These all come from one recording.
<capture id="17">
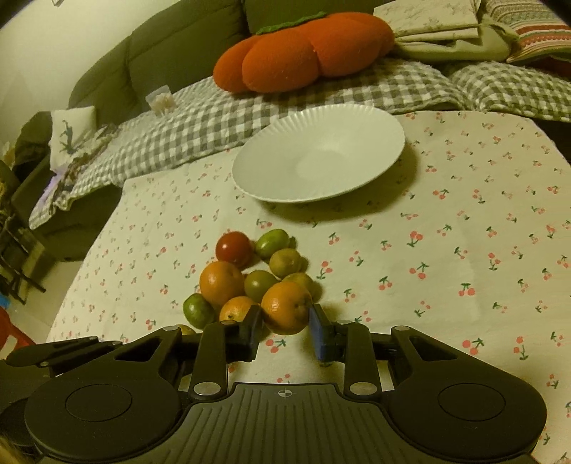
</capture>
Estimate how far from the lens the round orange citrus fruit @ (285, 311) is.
~13.5 centimeters
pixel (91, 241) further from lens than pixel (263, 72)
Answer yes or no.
yes
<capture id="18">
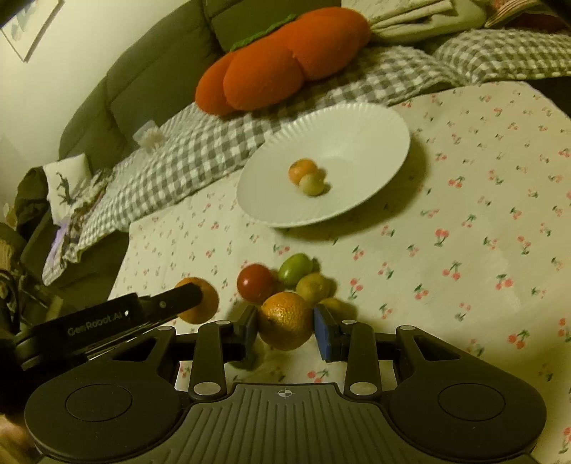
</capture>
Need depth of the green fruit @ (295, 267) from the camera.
~23.3 centimeters
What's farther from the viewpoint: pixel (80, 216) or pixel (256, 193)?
pixel (80, 216)
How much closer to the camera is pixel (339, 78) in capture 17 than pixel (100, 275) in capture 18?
38.9 centimeters
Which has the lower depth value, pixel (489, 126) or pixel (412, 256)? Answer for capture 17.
pixel (412, 256)
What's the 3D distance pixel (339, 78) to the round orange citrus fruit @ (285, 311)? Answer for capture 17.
~41.6 centimeters
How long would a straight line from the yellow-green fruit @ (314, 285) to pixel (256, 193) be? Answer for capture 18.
~15.0 centimeters
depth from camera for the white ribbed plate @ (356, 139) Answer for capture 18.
~30.4 centimeters
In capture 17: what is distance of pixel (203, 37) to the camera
~70.9 centimeters
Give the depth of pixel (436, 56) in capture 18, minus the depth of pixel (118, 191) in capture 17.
-19.8 centimeters
